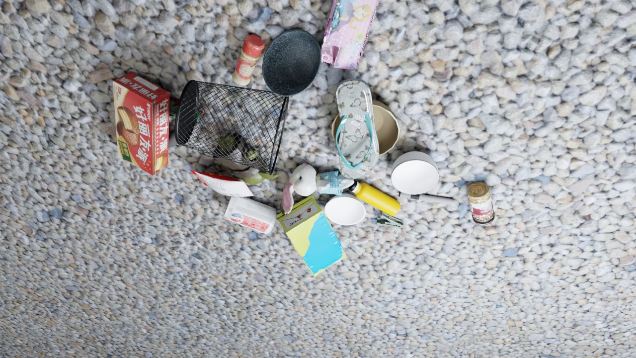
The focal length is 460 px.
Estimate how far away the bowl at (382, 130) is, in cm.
103.6
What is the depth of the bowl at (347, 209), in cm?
123.5
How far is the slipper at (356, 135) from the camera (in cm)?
99.7
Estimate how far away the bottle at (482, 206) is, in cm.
115.8
